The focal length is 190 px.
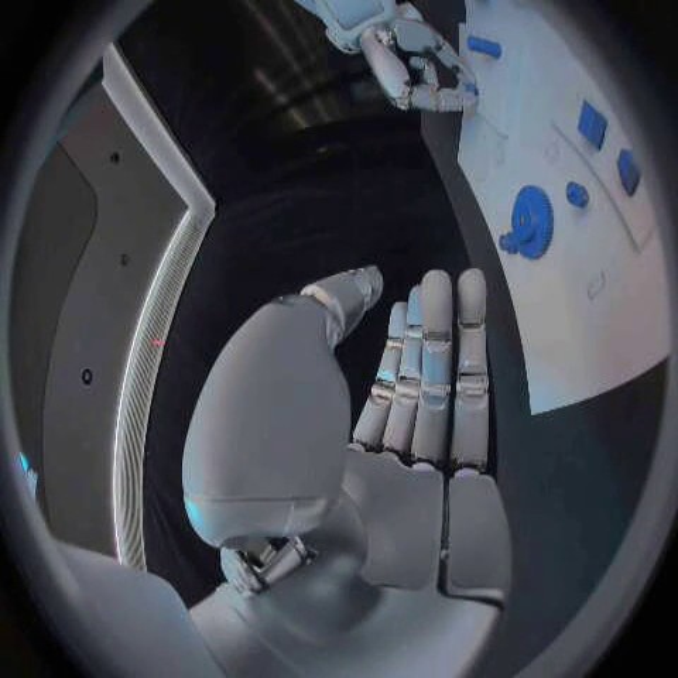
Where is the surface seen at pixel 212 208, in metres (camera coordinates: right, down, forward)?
(-0.914, -0.746, 1.064)

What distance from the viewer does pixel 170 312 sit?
2.891 ft

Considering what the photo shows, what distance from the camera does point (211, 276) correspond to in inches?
34.80

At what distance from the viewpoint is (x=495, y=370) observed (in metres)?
0.256

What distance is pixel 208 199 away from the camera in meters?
1.034

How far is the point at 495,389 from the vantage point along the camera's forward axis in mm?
255

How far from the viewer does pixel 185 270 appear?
94.7 centimetres

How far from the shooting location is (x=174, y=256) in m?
0.888

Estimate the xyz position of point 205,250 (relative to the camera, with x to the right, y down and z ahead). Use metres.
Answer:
(-0.858, -0.450, 0.988)

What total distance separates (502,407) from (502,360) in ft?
0.191

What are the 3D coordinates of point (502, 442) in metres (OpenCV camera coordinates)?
(0.247, 0.127, 0.221)

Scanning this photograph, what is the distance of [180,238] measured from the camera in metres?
0.910

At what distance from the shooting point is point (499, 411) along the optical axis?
9.36 inches
